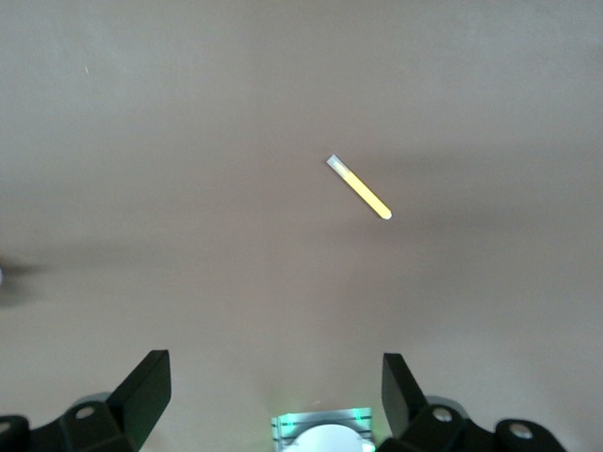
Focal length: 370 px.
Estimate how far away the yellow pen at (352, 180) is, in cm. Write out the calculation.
Actual size ≈ 13.4 cm
Endpoints: (329, 157), (390, 218)
Apparent size = √((390 − 329)² + (218 − 157)²) = 86 px
Distance from the camera = focal length × actual size / apparent size = 370 × 13.4 / 86 = 57.7 cm
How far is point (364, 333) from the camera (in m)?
0.653
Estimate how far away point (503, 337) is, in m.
0.677
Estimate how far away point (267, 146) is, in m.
0.525
